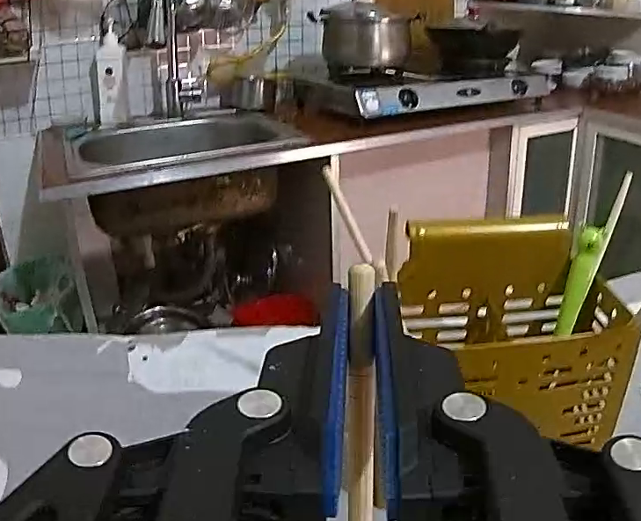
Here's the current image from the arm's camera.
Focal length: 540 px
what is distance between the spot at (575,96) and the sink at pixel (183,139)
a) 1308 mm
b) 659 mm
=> a
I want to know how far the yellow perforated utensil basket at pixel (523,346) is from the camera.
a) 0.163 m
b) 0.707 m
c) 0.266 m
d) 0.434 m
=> c
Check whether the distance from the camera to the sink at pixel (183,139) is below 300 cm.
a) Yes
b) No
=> a
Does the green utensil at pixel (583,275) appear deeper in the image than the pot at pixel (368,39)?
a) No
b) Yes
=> a
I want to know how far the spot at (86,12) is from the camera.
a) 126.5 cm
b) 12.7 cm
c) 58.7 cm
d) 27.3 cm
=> a
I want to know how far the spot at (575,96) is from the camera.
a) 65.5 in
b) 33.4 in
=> a
